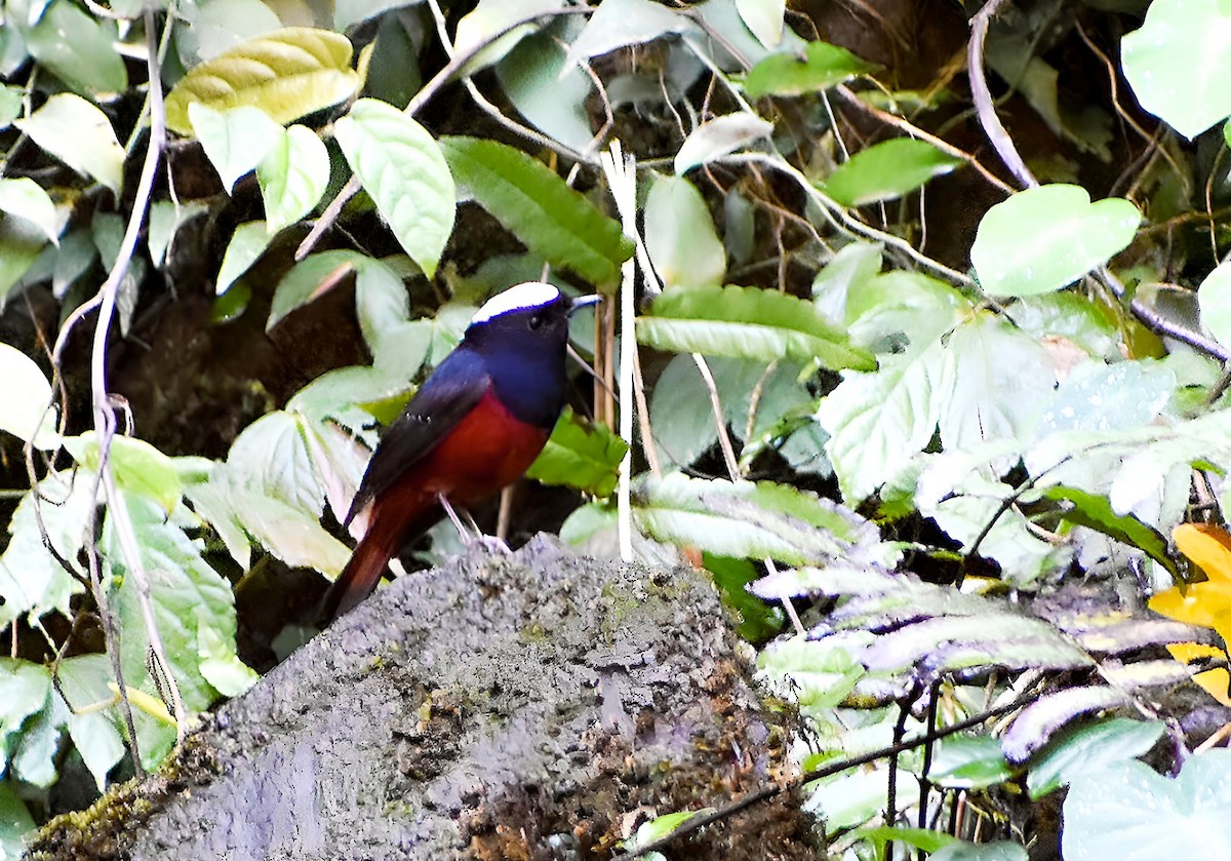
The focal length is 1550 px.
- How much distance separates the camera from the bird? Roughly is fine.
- 69 centimeters
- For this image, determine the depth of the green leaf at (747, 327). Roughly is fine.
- 66 centimeters
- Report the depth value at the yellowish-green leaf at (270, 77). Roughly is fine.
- 72 centimeters
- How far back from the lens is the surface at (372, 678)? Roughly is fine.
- 54 centimeters
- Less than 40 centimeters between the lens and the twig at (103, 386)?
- no
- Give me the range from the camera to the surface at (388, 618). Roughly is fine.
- 57 centimeters
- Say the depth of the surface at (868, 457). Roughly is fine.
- 62 centimeters
